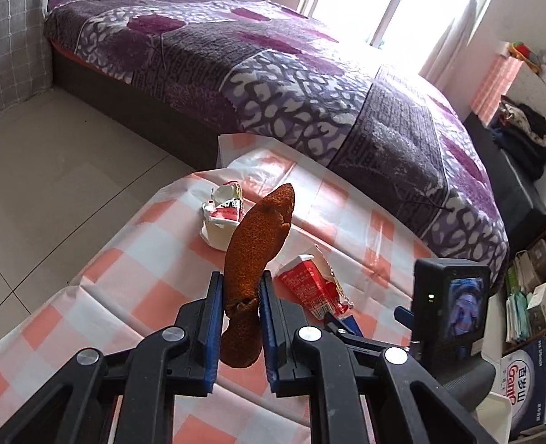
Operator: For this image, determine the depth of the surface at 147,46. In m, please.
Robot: It's about 0.560 m away.
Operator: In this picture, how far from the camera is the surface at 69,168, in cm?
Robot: Depth: 63.0 cm.
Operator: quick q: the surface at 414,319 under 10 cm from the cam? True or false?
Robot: false
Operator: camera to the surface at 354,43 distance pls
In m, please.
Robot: Roughly 1.311 m from the viewpoint.
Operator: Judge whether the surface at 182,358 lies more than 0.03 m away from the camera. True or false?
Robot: true
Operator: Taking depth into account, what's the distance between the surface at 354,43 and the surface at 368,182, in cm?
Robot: About 122.6 cm apart.
